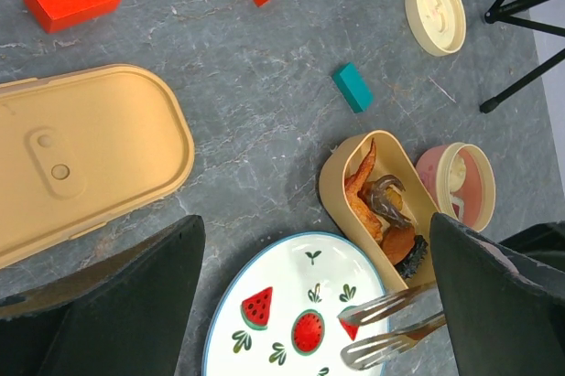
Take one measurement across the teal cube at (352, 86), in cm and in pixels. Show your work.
Physical size ≈ 5.2 cm
Opposite edges: (340, 68), (366, 108)
Apparent size = √((366 - 340)² + (108 - 68)²) = 48 px
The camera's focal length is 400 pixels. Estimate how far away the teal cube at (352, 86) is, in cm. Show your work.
Depth = focal length · physical size / apparent size = 400 · 5.2 / 48 = 43.3 cm
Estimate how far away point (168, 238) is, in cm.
11.4
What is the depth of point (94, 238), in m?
0.272
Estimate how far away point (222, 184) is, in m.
0.336
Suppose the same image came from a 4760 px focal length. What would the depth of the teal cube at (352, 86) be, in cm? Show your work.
Depth = focal length · physical size / apparent size = 4760 · 5.2 / 48 = 515.7 cm
